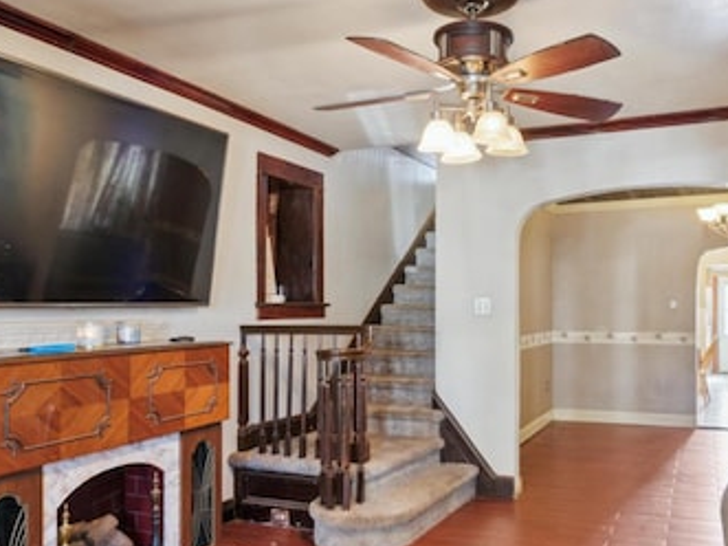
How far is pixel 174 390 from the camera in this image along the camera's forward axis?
321cm

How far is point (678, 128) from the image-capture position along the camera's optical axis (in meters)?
4.03

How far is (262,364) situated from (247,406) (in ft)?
0.98

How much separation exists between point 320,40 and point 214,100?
1167mm

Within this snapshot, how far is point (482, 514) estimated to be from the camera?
4141 mm

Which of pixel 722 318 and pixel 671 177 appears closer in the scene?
pixel 671 177

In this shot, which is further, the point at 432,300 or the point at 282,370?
the point at 432,300

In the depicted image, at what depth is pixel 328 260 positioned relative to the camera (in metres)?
5.31

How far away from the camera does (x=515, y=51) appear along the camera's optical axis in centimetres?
313

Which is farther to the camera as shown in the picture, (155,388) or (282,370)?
(282,370)

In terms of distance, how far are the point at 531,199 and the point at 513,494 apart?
2039 mm

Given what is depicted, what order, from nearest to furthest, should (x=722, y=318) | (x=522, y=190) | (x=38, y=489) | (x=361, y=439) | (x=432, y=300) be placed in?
(x=38, y=489)
(x=361, y=439)
(x=522, y=190)
(x=432, y=300)
(x=722, y=318)

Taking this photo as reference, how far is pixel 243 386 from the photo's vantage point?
438 centimetres

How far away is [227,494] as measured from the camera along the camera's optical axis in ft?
14.1

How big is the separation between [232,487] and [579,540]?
7.06 ft

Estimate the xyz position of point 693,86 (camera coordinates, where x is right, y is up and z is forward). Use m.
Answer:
(1.84, 1.04, 3.49)

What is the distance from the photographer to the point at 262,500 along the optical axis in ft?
13.8

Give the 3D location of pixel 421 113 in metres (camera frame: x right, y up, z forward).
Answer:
(0.38, 0.99, 4.15)

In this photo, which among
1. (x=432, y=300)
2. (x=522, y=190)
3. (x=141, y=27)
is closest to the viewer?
(x=141, y=27)

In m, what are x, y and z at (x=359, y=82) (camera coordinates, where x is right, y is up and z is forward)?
(0.00, 1.05, 3.73)

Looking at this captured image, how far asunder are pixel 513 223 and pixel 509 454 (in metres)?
1.60

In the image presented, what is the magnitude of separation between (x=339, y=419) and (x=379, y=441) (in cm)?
101

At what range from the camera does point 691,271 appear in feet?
22.4
